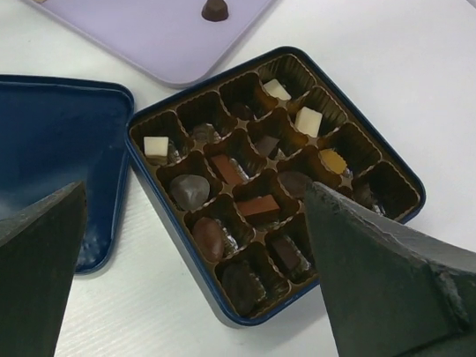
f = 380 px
Which way must the camera pan, left or right, for the lid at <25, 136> to leave the frame without ever passing the middle?
A) left
B) right
Answer: B)
Reading the photo right to left like a line of Arabic text, do you come to the lilac tray at <129, 0> before or after the photo's centre?
A) before
B) after
Answer: B)
Suppose another picture is butted against this photo's right edge. Is the lilac tray at <129, 0> nearer that shared border than the opposite edge?
A) yes
B) no
Answer: B)
